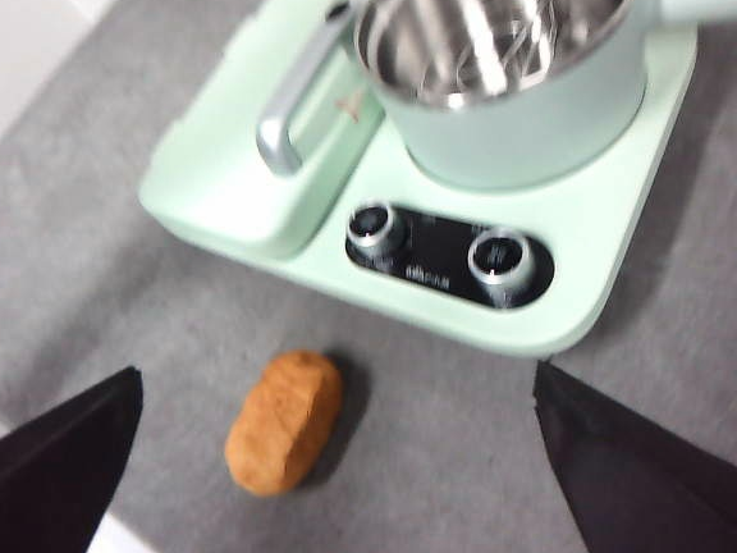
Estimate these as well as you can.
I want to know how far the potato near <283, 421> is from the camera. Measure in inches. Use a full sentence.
The photo places the potato near <283, 421> at a depth of 13.7 in.
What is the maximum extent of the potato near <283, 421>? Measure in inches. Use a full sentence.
Judging from the image, the potato near <283, 421> is about 3.7 in long.
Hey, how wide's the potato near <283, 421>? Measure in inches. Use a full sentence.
The potato near <283, 421> has a width of 2.3 in.
